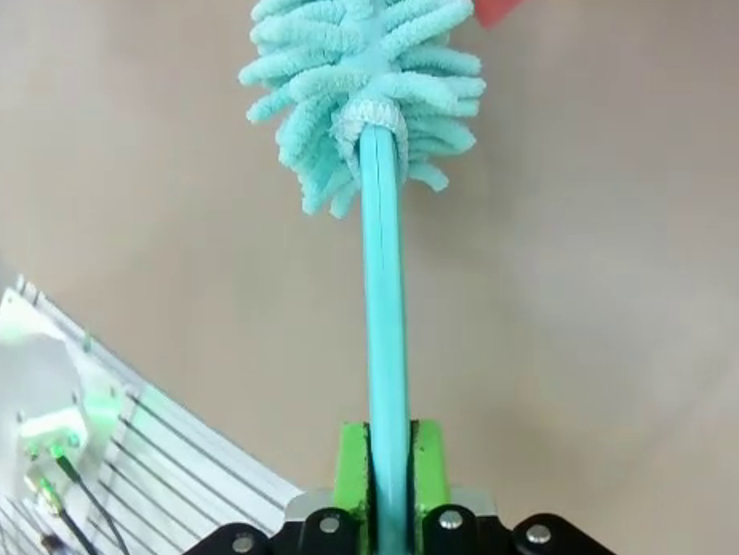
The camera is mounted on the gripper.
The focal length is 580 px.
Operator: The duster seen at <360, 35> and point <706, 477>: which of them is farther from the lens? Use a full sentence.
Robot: In terms of distance to the camera, between the duster seen at <360, 35> and point <706, 477> the larger belongs to point <706, 477>.
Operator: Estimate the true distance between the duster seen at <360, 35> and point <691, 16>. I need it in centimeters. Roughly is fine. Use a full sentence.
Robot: The straight-line distance between the duster seen at <360, 35> and point <691, 16> is 24 cm.
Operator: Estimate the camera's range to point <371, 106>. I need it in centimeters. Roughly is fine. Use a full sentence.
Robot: From the viewpoint of this photo, point <371, 106> is 14 cm away.
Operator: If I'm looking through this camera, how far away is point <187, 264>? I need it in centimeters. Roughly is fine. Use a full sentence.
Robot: The camera sees point <187, 264> at a depth of 40 cm.
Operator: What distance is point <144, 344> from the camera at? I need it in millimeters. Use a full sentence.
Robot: Point <144, 344> is at a depth of 416 mm.
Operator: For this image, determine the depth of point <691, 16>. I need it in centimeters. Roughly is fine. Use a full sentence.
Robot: The distance from the camera to point <691, 16> is 28 cm.
